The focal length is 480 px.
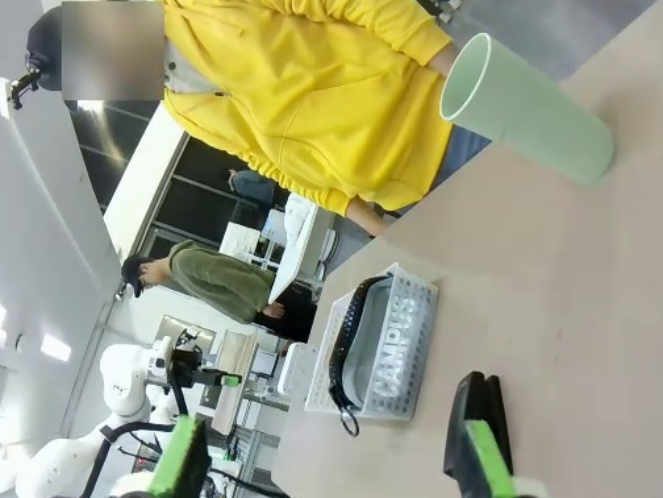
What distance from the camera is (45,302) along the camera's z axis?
3.544 metres

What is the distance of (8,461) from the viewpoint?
3.119 meters

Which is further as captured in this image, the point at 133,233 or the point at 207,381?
the point at 133,233

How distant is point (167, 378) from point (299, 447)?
0.343 m

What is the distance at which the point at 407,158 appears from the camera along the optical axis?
913 mm

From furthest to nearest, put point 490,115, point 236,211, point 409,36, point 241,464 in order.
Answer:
point 236,211 > point 241,464 > point 409,36 > point 490,115

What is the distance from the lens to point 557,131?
0.375 metres

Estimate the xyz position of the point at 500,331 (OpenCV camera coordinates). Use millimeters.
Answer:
(182, 86, 482)

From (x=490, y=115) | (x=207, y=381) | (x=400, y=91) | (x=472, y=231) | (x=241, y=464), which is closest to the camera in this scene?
(x=490, y=115)

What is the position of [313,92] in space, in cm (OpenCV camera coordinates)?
(-3.0, -28.7, 84.2)

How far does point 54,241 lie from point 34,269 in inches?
14.10

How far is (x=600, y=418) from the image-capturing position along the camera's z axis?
30.6 cm

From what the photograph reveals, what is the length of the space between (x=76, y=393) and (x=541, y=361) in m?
5.857

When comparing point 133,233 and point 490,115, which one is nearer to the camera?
point 490,115

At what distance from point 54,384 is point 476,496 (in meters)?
5.094

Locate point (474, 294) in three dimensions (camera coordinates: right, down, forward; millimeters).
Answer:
(175, 54, 563)

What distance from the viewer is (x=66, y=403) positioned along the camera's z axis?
15.106ft

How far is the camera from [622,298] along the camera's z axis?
1.081ft

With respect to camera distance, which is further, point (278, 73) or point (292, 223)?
point (292, 223)

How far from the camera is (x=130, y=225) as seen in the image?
18.627 feet

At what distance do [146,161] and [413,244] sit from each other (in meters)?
5.720

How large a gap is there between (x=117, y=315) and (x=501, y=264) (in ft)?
19.199

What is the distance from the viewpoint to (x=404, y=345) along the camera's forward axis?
615 millimetres
